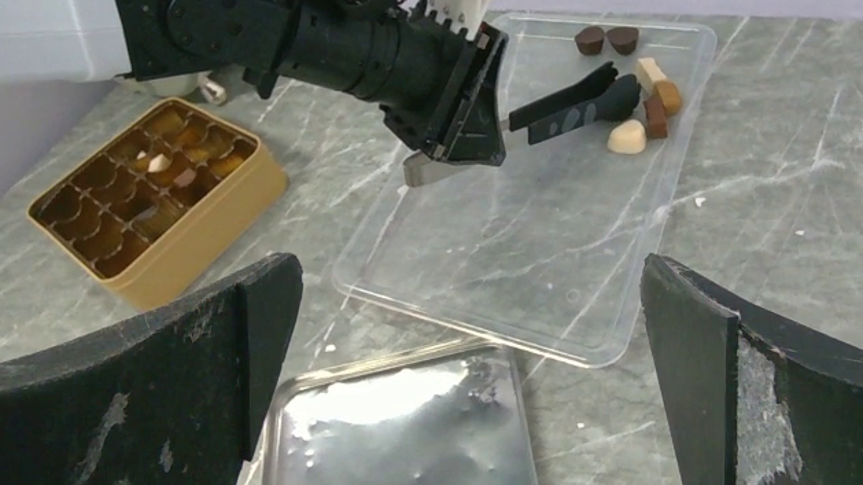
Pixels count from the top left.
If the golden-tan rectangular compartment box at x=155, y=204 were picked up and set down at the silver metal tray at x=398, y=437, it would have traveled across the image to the right.
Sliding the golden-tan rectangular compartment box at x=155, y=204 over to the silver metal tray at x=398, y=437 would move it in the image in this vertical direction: down.
